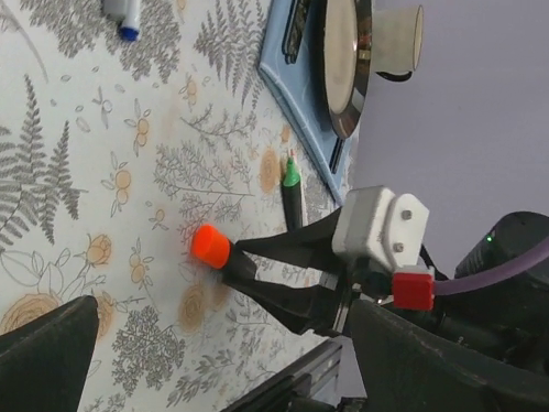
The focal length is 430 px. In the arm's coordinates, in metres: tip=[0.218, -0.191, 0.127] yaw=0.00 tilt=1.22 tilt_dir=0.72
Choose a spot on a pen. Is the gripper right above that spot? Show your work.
Pen: at (293, 203)
Spot straight below the gripper: (10, 272)
Offset right in the picture ≈ 0.336 m
Offset up in the picture ≈ 0.006 m
Picture right, in the arm's axes = (cos(yaw), sin(yaw)) = (cos(0.00), sin(0.00)) = (1.000, 0.000)
Picture up, in the arm's axes = (-sin(yaw), cos(yaw)) = (0.000, 1.000)
Move = offset right × picture right + offset up × picture up = 0.336 × (1.000, 0.000) + 0.006 × (0.000, 1.000) = (0.336, 0.006) m
Target = tip + move = (0.218, -0.191) + (0.336, 0.006) = (0.554, -0.185) m
Distance to move = √(0.336² + 0.006²) = 0.336 m
Lined up (within 0.02 m)? 0.336 ≥ 0.02, so no
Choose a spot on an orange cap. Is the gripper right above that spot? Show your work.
Orange cap: at (209, 246)
Spot straight below the gripper: (10, 272)
Offset right in the picture ≈ 0.159 m
Offset up in the picture ≈ -0.013 m (measured parallel to the ground, though from here the point appears above the landing spot)
Picture right, in the arm's axes = (cos(yaw), sin(yaw)) = (cos(0.00), sin(0.00)) = (1.000, 0.000)
Picture up, in the arm's axes = (-sin(yaw), cos(yaw)) = (0.000, 1.000)
Move = offset right × picture right + offset up × picture up = 0.159 × (1.000, 0.000) + (-0.013) × (0.000, 1.000) = (0.159, -0.013) m
Target = tip + move = (0.218, -0.191) + (0.159, -0.013) = (0.377, -0.204) m
Distance to move = √(0.159² + (-0.013)²) = 0.160 m
Lined up (within 0.02 m)? 0.160 ≥ 0.02, so no
